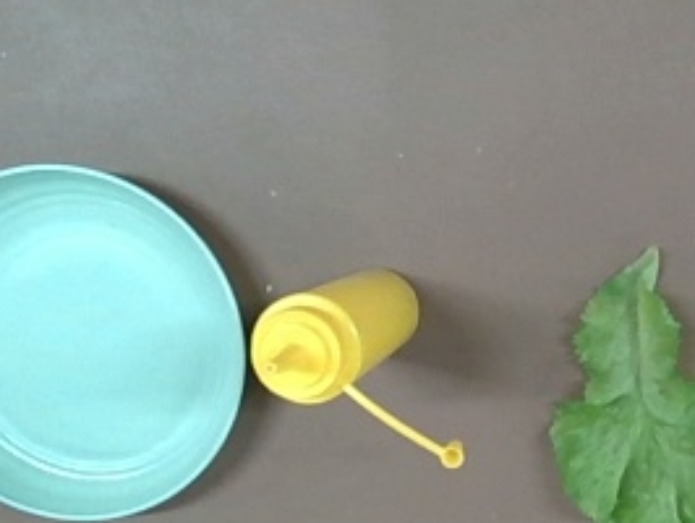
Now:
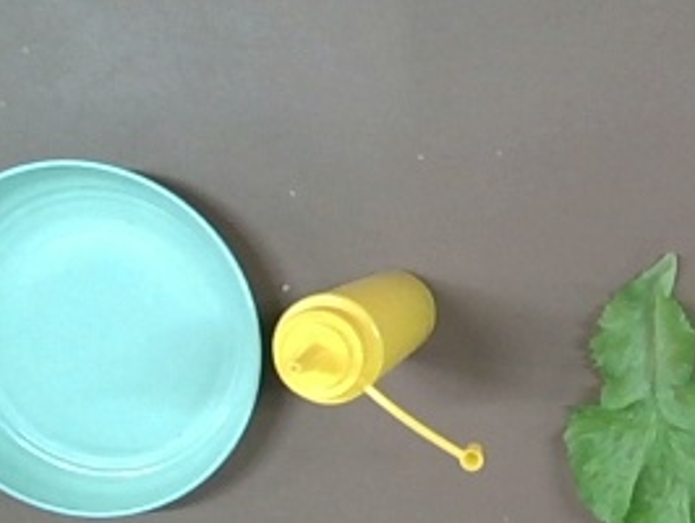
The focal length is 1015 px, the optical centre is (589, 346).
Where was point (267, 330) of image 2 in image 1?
[248, 331]
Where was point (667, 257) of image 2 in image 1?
[650, 251]
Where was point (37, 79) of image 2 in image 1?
[17, 84]
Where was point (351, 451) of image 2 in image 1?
[335, 449]
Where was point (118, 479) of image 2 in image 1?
[106, 483]
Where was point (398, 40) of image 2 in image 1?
[376, 38]
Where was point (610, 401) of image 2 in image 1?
[595, 396]
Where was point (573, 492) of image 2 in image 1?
[560, 488]
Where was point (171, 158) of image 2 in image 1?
[151, 160]
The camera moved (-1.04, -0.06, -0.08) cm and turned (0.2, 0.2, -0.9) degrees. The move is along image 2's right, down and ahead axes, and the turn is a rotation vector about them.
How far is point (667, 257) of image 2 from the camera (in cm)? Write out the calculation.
Match in image 1: (650, 251)
Lens distortion: small
With the camera's turn undone = (650, 251) rotated by (-0.2, -0.2, 0.9) degrees = (648, 256)
Disparity in x = 648 − 667 = -19 px
Pixels from centre = 648 − 589 = 59 px
Depth = (focal length × move right − pixels from centre × move ahead) ÷ disparity = (1015 × (-1.04) − 59 × (-0.08)) ÷ (-19) = (-1055.6 − (-4.72)) ÷ (-19) = -1050.88 ÷ (-19) = 55.3 cm
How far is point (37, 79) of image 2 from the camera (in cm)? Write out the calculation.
Match in image 1: (17, 84)
Lens distortion: small
With the camera's turn undone = (17, 84) rotated by (-0.2, -0.2, 0.9) degrees = (17, 78)
Disparity in x = 17 − 37 = -20 px
Pixels from centre = 17 − 589 = -572 px
Depth = (focal length × move right − pixels from centre × move ahead) ÷ disparity = (1015 × (-1.04) − (-572) × (-0.08)) ÷ (-20) = (-1055.6 − 45.76) ÷ (-20) = -1101.36 ÷ (-20) = 55.1 cm
